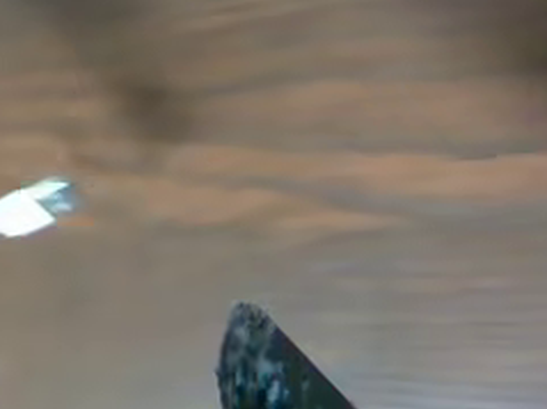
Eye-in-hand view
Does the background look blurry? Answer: Yes, it looks blurry.
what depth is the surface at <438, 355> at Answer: 24.6 centimeters
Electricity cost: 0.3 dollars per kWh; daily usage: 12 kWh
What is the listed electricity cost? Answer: 0.3 dollars per kWh
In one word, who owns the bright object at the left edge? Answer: Unknown
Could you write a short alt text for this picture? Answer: A blurry brown and grey surface with a bright whitish object at the left and a dark speckled tip at the bottom.
